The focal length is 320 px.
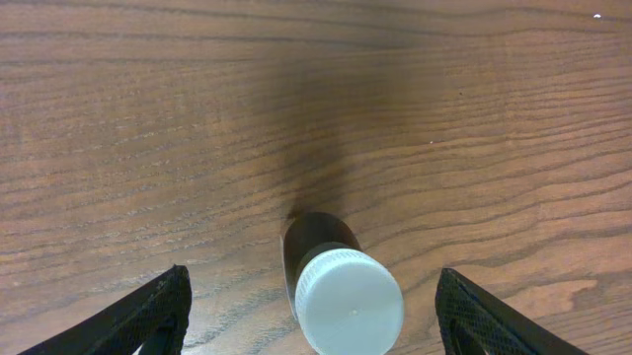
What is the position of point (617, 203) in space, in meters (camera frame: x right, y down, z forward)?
(0.217, 0.020, 0.227)

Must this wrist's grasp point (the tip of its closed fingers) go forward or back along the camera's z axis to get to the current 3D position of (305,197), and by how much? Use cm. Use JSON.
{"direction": "forward", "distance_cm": 10.7}

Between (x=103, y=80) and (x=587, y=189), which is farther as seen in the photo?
(x=587, y=189)

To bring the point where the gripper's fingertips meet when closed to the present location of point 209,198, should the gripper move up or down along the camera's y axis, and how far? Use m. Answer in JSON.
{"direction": "up", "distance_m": 0.021}

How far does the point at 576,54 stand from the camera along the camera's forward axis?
0.235m

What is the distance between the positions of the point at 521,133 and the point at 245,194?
0.195m

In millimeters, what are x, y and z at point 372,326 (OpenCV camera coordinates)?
(17, 42, 89)

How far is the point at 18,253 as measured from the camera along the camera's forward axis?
0.180 meters

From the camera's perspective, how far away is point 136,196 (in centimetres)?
19.1

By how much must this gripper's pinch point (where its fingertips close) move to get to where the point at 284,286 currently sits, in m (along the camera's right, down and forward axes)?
(-0.017, 0.032, 0.100)

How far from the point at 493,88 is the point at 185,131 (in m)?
0.211

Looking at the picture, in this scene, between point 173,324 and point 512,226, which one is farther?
point 512,226

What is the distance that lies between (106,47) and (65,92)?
0.119 ft

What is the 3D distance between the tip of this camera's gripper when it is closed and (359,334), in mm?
17

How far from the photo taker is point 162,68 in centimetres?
20.0

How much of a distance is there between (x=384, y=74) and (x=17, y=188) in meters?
0.234

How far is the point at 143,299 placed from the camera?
0.074 m

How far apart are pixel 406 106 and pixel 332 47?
6.3cm

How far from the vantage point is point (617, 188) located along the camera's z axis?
0.747ft

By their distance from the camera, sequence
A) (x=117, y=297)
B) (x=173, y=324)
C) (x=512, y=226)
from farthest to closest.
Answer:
1. (x=512, y=226)
2. (x=117, y=297)
3. (x=173, y=324)

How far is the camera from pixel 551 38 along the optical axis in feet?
0.768

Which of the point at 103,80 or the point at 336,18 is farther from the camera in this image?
the point at 336,18

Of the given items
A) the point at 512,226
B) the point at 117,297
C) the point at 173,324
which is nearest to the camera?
the point at 173,324

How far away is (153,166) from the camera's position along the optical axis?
0.193 metres

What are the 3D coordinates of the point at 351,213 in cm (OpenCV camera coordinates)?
(2.4, 2.4, 20.4)

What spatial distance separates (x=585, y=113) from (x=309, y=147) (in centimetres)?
20.4

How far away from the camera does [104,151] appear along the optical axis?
0.626 feet
